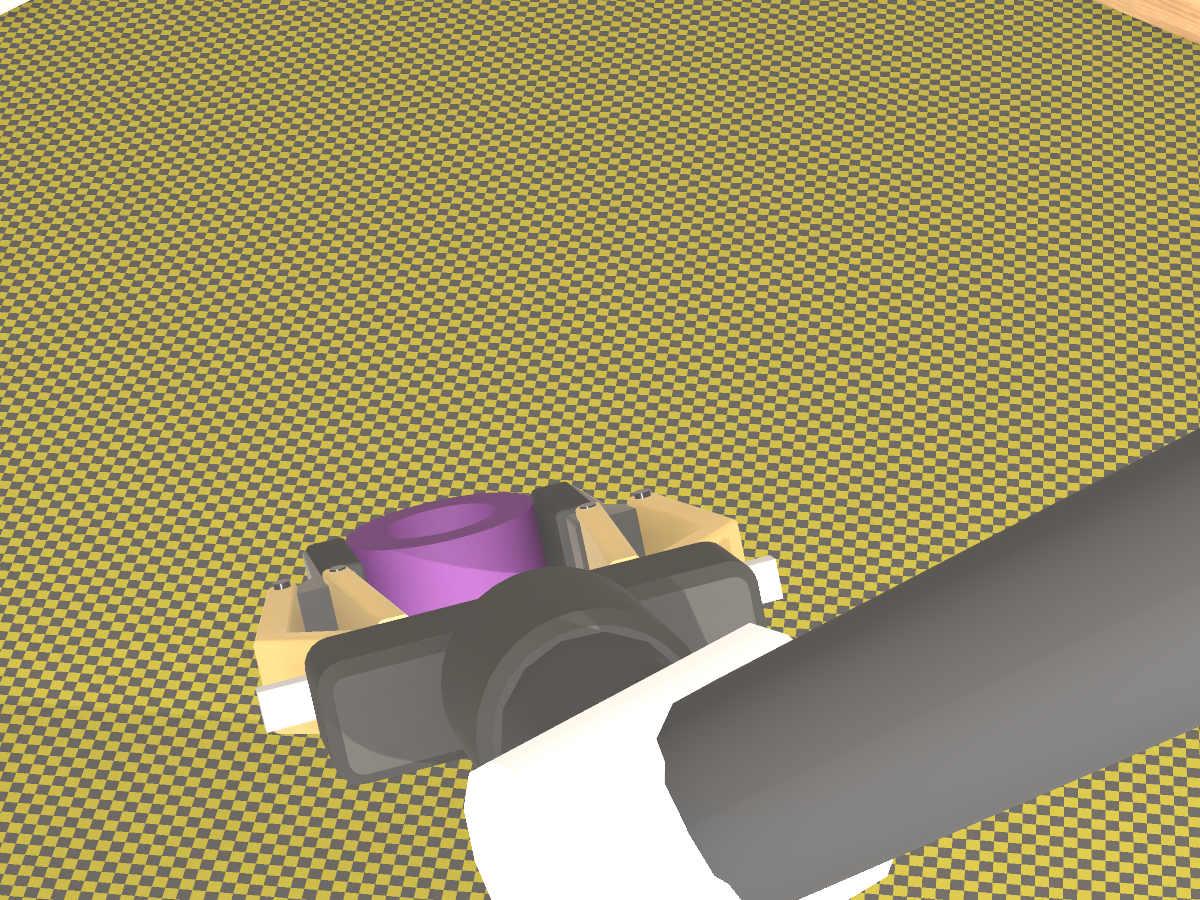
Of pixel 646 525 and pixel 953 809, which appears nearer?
pixel 953 809

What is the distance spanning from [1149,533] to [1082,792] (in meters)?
1.97

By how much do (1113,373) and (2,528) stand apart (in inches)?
41.80

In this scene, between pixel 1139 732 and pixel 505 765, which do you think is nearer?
pixel 1139 732

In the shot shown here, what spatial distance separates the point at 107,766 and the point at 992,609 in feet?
6.64

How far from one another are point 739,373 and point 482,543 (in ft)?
6.70

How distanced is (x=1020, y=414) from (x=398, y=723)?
2.14 meters

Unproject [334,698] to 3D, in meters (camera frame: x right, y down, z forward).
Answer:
(-0.060, 0.056, 0.657)

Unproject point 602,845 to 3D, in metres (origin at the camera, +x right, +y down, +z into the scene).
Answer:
(0.000, 0.070, 0.515)

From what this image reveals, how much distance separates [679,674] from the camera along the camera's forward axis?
548mm

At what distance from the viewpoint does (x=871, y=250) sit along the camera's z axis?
2965mm

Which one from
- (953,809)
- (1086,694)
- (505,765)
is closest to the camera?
(1086,694)

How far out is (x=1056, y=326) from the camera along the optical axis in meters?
2.86

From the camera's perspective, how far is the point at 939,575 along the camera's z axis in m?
0.49

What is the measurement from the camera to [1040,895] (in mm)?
2293

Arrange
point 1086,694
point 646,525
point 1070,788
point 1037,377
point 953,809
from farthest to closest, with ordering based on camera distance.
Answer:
1. point 1037,377
2. point 1070,788
3. point 646,525
4. point 953,809
5. point 1086,694

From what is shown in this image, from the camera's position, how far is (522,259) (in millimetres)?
2967

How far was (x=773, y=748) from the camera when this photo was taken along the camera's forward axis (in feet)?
1.66

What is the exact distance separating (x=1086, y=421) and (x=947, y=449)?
0.14 metres

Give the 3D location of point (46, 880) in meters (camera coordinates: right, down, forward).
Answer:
(-0.444, 0.345, 2.329)

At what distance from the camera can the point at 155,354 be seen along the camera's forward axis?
2.86 meters

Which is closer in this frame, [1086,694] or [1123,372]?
[1086,694]

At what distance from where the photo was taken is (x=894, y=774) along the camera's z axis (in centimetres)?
49.0
